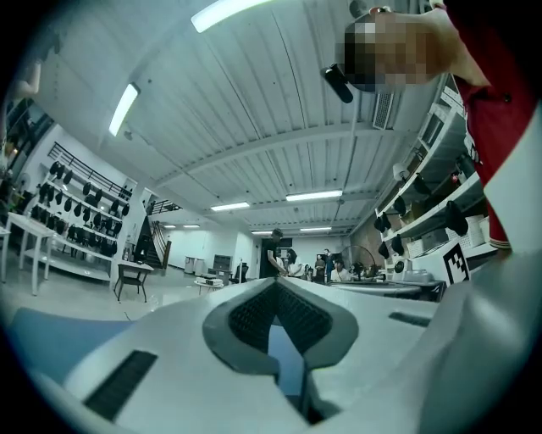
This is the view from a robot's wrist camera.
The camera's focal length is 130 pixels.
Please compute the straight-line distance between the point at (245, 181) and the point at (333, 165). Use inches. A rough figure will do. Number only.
79
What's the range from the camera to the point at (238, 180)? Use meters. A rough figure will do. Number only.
2.96
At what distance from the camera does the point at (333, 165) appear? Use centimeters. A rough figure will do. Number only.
232
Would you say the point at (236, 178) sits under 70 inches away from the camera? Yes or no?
No.
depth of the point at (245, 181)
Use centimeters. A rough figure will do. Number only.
302
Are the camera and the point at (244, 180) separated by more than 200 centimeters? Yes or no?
Yes.
